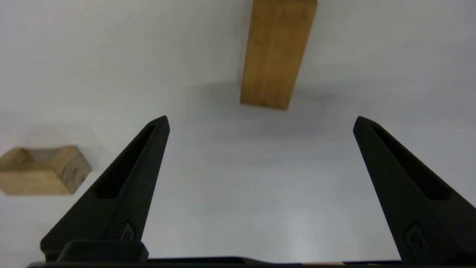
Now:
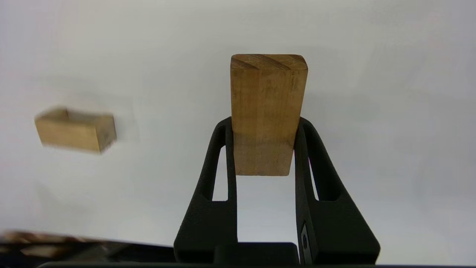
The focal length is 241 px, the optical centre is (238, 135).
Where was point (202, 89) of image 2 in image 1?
[170, 93]
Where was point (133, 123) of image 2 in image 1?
[103, 149]
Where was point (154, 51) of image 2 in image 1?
[95, 60]
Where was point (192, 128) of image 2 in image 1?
[173, 141]
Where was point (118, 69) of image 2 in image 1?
[60, 91]
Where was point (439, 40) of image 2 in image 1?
out of view
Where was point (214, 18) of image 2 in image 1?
out of view
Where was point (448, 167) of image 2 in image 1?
out of view
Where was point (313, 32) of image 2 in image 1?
out of view
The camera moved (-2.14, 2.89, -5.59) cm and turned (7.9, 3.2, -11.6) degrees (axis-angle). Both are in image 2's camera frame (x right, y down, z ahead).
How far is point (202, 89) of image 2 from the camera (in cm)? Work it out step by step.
In image 1: (170, 93)
Lens distortion: small
With the camera's turn undone = (170, 93) rotated by (-7.9, -3.2, 11.6) degrees = (163, 112)
Parallax in x = 163 − 202 = -39 px
Pixels from centre = 163 − 238 = -75 px
Depth = (focal length × move right − pixels from centre × move ahead) ÷ parallax = (241 × (-2.14) − (-75) × (-5.59)) ÷ (-39) = (-515.74 − 419.25) ÷ (-39) = -934.99 ÷ (-39) = 24.0 cm
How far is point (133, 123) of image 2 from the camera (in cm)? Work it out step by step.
In image 1: (103, 149)
Lens distortion: small
With the camera's turn undone = (103, 149) rotated by (-7.9, -3.2, 11.6) degrees = (80, 153)
Parallax in x = 80 − 133 = -53 px
Pixels from centre = 80 − 238 = -158 px
Depth = (focal length × move right − pixels from centre × move ahead) ÷ parallax = (241 × (-2.14) − (-158) × (-5.59)) ÷ (-53) = (-515.74 − 883.22) ÷ (-53) = -1398.96 ÷ (-53) = 26.4 cm
